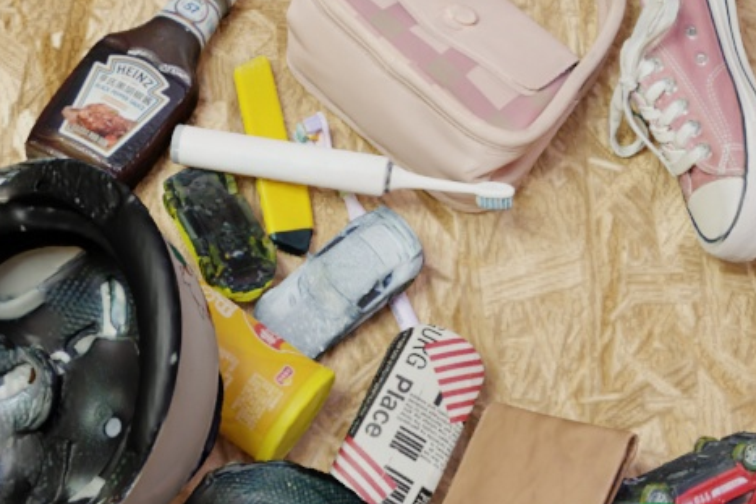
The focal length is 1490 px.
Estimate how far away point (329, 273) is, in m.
0.91
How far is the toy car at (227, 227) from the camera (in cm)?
94.9
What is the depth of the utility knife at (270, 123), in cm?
98.7
